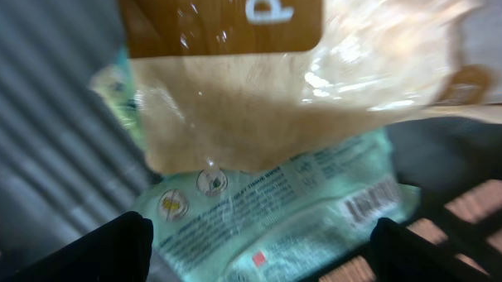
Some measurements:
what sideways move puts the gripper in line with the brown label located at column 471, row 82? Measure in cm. Close to 7.1 centimeters to the right.
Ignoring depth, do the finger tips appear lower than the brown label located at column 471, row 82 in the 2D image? Yes.
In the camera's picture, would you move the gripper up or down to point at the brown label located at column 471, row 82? In the picture, up.
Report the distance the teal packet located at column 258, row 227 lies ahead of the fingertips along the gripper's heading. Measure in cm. Still 1.7 centimeters.
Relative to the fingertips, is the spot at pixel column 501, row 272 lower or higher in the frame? The spot at pixel column 501, row 272 is lower in the frame.
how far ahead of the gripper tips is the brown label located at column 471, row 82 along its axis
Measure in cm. Around 1.7 centimeters to go.
